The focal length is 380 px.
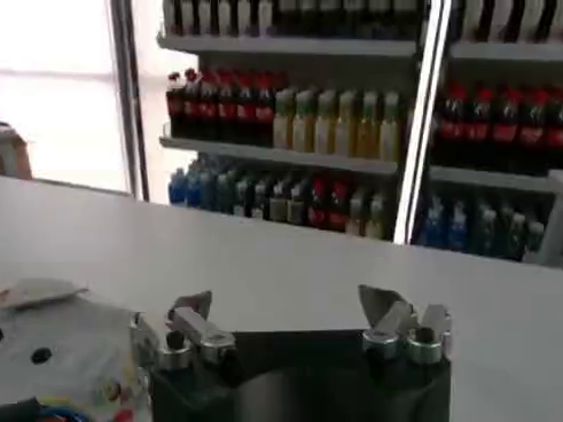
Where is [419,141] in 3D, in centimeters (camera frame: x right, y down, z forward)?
(38.4, -19.3, 106.6)

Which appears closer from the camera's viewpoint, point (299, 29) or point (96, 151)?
point (299, 29)

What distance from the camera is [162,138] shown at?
1.472m

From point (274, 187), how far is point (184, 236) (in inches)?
34.32

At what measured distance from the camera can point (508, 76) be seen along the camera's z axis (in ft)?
4.308

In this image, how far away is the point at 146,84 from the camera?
2.158 m

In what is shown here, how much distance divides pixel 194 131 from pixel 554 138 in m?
1.165

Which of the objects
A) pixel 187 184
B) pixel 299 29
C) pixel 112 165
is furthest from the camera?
pixel 112 165

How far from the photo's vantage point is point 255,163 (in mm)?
1590

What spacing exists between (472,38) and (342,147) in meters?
0.484

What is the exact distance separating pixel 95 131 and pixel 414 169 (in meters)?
2.055

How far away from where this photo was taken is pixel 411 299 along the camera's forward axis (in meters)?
0.415

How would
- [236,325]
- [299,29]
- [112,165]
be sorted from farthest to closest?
[112,165]
[299,29]
[236,325]

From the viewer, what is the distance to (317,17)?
1.219 metres

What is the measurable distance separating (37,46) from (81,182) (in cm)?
86.8

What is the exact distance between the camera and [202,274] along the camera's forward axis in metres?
0.446

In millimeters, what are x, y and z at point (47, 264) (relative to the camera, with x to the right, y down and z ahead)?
(-286, 65, 458)

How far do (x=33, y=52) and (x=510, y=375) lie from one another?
113.72 inches

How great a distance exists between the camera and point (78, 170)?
2.542m

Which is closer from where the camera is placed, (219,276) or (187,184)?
(219,276)

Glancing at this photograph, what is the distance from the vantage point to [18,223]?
1.854ft

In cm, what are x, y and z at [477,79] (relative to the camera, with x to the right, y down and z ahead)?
(69.1, -46.2, 134.4)

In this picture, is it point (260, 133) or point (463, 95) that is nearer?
point (463, 95)
